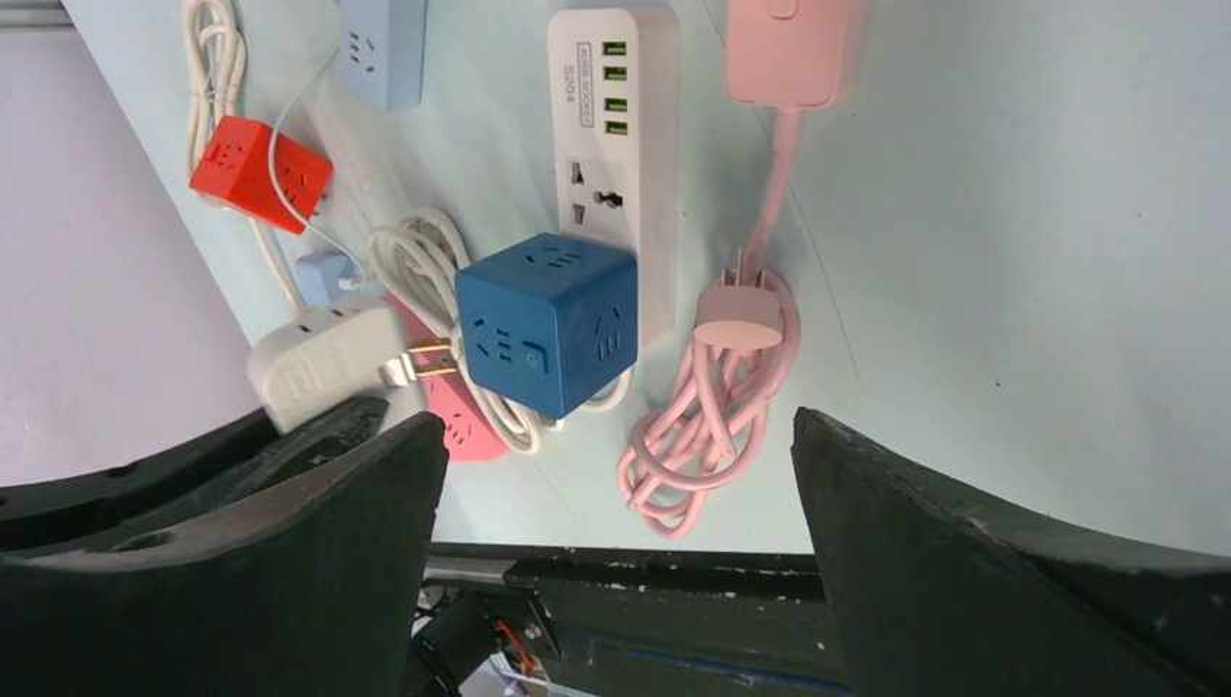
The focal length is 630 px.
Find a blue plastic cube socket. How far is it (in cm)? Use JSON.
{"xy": [549, 291], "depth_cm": 25.1}
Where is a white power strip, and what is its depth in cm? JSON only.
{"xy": [613, 47], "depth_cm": 25.6}
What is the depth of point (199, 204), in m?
0.648
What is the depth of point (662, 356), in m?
0.346
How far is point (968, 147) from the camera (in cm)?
22.0
